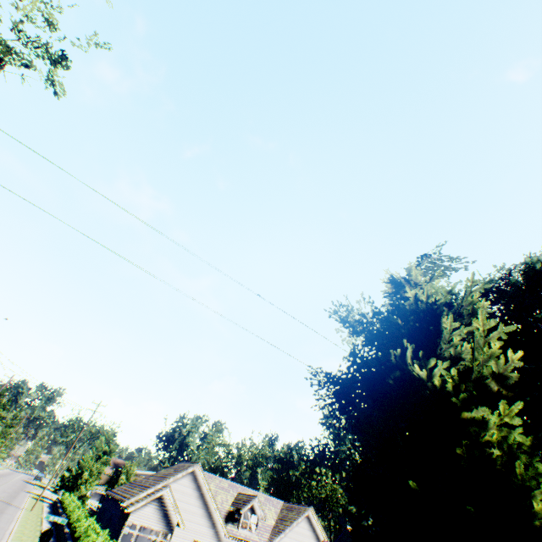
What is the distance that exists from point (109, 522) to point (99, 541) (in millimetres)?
12258

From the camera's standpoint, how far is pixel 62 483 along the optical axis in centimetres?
6081

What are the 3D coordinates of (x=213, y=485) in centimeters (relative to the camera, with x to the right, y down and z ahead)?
(-649, 2436, 3075)

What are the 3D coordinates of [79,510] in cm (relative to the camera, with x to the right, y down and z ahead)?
(-1843, 2298, 2603)

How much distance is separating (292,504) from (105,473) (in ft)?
235

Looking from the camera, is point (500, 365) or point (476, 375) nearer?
point (500, 365)

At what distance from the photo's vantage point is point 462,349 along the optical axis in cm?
559

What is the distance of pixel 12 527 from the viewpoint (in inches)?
862

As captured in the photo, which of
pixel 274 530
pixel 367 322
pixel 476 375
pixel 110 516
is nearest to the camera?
pixel 476 375

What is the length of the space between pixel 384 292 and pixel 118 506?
30899 millimetres

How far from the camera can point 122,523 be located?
2258 cm

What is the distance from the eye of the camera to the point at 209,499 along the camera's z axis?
2677 cm

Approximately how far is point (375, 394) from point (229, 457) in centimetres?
8668

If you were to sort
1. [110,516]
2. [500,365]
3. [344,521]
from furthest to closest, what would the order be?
[110,516]
[344,521]
[500,365]

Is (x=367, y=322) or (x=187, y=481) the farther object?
(x=187, y=481)

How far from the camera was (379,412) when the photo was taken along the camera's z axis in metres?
5.98

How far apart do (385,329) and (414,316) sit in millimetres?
1095

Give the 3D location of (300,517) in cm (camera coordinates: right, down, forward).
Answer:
(326, 2754, 3023)

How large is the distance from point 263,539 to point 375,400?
33.7m

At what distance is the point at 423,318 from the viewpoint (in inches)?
244

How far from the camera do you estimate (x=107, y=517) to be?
24969 mm

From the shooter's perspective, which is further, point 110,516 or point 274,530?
point 274,530

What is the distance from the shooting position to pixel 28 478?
7256 cm
